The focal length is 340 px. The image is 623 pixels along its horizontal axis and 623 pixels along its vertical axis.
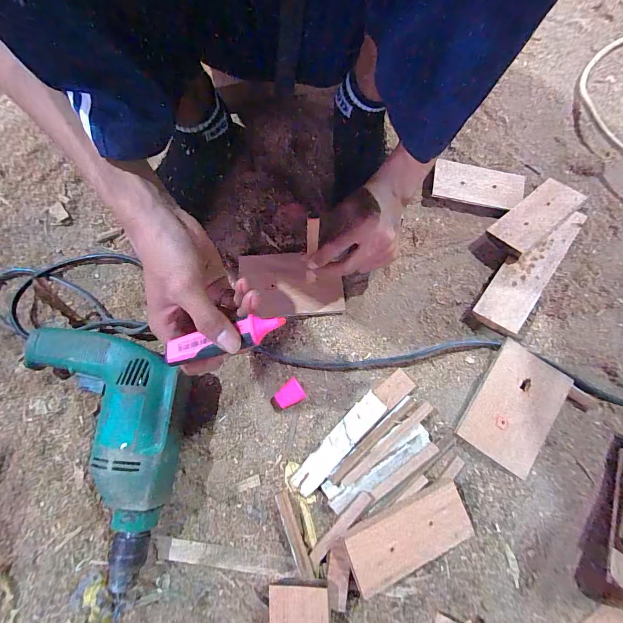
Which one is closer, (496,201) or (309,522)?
(309,522)

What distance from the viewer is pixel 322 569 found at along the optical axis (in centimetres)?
33.1

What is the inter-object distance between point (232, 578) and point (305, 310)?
284 mm

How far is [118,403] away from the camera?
0.34 meters

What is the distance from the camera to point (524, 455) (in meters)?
0.36

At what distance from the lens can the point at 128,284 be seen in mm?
433

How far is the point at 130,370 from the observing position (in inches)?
13.84

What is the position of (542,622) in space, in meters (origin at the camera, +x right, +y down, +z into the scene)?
(0.213, 0.287, 0.315)

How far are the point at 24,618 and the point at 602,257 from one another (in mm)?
753

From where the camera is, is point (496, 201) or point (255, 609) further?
point (496, 201)

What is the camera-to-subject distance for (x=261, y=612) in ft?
1.07

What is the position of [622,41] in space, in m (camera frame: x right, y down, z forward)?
(0.520, -0.451, 0.573)

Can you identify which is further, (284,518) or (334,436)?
(334,436)

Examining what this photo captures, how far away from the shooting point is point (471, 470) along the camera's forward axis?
1.197 feet

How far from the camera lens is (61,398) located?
390 mm

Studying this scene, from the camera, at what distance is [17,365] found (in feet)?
1.30

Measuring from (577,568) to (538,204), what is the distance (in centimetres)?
40.4

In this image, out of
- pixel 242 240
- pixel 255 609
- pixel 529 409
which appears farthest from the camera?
pixel 242 240

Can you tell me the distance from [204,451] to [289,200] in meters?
0.33

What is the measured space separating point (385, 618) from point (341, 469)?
0.443ft

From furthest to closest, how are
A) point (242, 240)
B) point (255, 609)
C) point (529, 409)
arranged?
point (242, 240) > point (529, 409) > point (255, 609)

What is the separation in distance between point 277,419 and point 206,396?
3.36 inches

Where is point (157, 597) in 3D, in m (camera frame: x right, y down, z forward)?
(-0.147, 0.272, 0.326)
